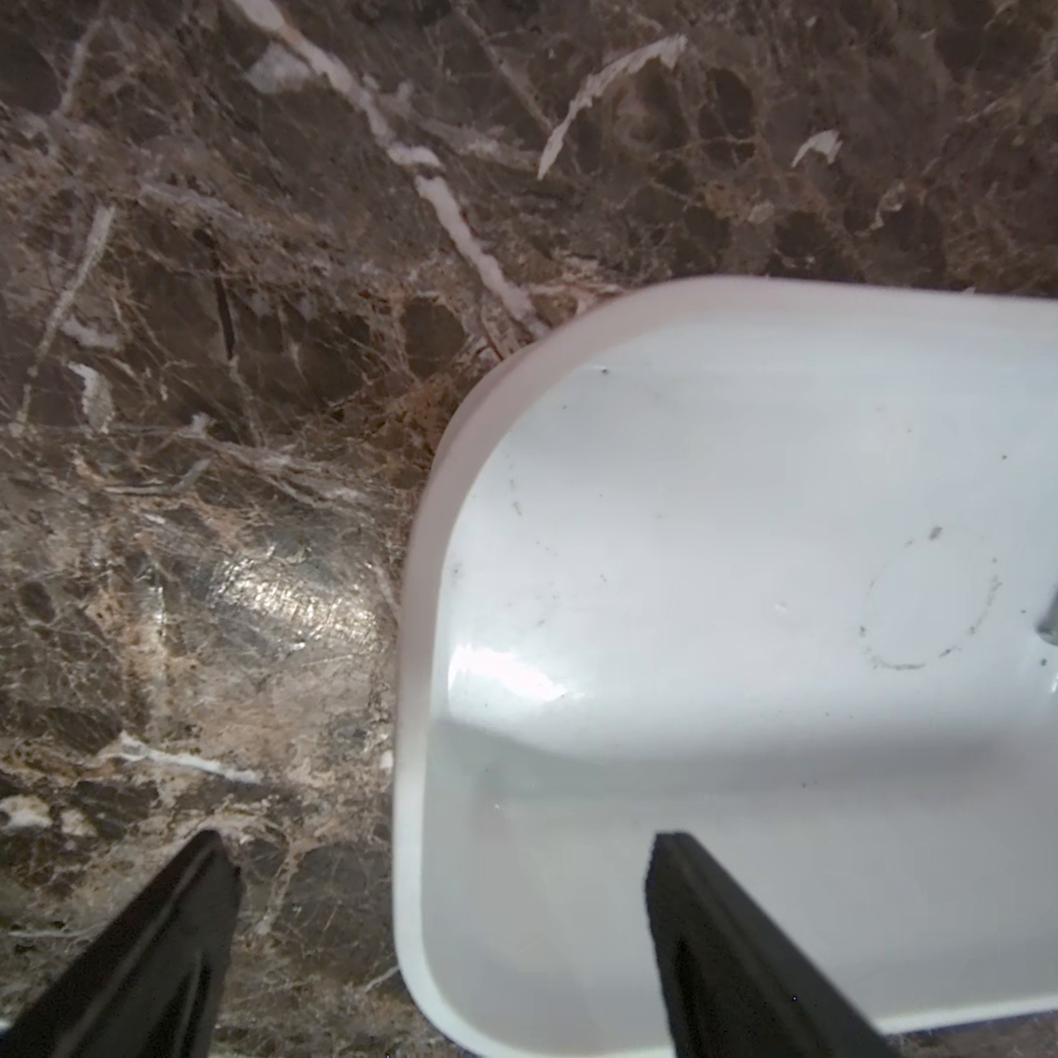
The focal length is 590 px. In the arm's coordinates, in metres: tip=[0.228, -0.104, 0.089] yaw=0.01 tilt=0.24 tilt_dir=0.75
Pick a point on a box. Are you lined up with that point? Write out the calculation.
Box: at (622, 457)
Spot straight below the gripper: (394, 630)
Gap right in the picture: about 0.062 m
Gap up in the picture: about 0.045 m
Picture right, in the arm's axes = (cos(yaw), sin(yaw)) = (cos(0.01), sin(0.01)) = (1.000, 0.010)
Picture up, in the arm's axes = (-sin(yaw), cos(yaw)) = (-0.010, 1.000)
Move = gap right * picture right + gap up * picture up = 0.062 * (1.000, 0.010) + 0.045 * (-0.010, 1.000) = (0.062, 0.046) m
Target = tip + move = (0.228, -0.104) + (0.062, 0.046) = (0.290, -0.058) m
Length of the move = sqrt(0.062^2 + 0.046^2) = 0.077 m
Lined up (within 0.02 m)? 0.077 >= 0.02, so no
